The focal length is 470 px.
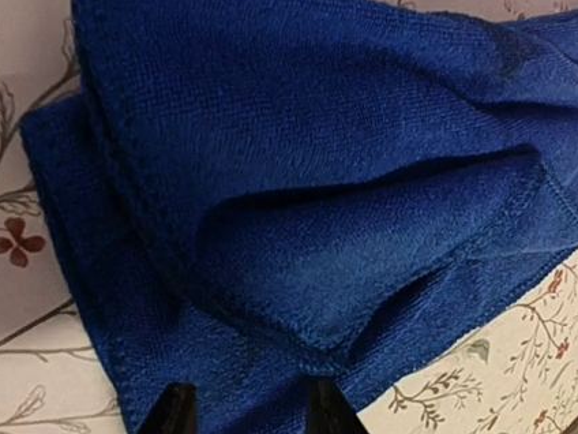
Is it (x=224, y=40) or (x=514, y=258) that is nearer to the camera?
(x=224, y=40)

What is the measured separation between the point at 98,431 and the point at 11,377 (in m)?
0.032

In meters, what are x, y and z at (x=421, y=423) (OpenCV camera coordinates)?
(0.064, 0.099, 0.202)

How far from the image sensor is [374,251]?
0.125 m

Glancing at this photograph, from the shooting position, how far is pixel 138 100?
8.8 centimetres

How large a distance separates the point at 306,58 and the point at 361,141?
0.025m

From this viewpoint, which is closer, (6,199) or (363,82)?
(6,199)

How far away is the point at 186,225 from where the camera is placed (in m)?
0.104

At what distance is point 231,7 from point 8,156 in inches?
2.39

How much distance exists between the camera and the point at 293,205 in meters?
0.117

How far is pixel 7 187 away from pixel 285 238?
68mm

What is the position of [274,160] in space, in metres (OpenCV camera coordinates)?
(-0.003, -0.013, 0.108)

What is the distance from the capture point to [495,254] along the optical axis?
0.165m

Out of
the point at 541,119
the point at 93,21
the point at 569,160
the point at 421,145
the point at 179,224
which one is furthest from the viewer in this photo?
the point at 569,160

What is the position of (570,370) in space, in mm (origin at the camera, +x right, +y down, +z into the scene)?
(215, 121, 301)

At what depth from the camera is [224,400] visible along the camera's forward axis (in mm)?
134

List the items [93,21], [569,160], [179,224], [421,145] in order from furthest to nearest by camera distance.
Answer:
[569,160] > [421,145] > [179,224] > [93,21]

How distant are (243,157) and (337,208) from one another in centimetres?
2.9

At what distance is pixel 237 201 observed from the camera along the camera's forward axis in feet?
0.364

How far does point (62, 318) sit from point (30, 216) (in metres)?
0.028

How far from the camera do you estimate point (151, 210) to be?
3.86 inches

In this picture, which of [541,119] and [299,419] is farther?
[541,119]

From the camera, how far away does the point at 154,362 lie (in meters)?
0.117
